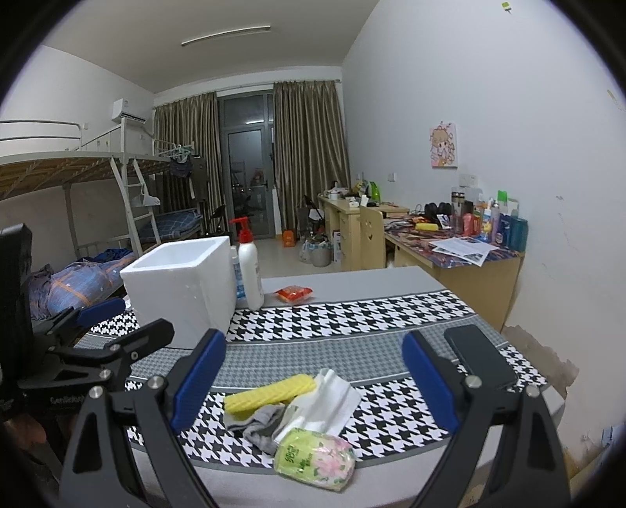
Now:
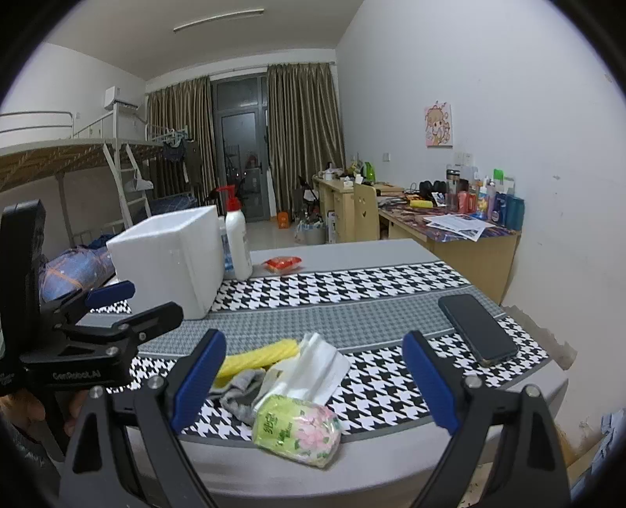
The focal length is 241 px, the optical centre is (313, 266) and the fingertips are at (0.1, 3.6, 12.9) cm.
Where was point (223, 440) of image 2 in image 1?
[245, 467]
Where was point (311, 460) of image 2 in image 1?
[329, 485]
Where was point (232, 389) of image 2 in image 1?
[254, 422]
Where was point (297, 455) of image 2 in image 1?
[316, 480]
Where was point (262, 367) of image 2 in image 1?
[281, 402]
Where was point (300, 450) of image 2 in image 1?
[319, 476]
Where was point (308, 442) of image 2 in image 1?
[326, 469]
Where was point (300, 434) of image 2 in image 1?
[319, 463]
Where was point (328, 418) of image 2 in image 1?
[344, 448]
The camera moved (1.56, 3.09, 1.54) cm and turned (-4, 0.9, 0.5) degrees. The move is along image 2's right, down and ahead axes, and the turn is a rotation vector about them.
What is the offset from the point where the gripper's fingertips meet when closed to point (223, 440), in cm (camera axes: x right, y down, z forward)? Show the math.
Match in image 1: (245, 467)
Lens distortion: too large to triangulate
Depth by eye: about 18.0 cm
Right of the camera: about -8.9 cm
Down from the camera: about 17.3 cm
From the fingertips = (right, down, depth) - fingertips = (-8.9, 17.3, 18.0) - (0.1, 3.6, 12.9) = (-9.0, 13.7, 5.1) cm
Is that point where the fingertips would close? no
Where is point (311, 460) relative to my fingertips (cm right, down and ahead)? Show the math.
Match in image 1: (329, 485)
Lens distortion: too large to triangulate
Depth by eye: about 15.2 cm
Right of the camera: about -0.2 cm
Down from the camera: about 16.3 cm
From the fingertips = (right, down, depth) - fingertips = (-0.2, 16.3, 15.2) - (0.1, 3.6, 12.9) = (-0.3, 12.7, 2.3) cm
Is that point where the fingertips would close? no
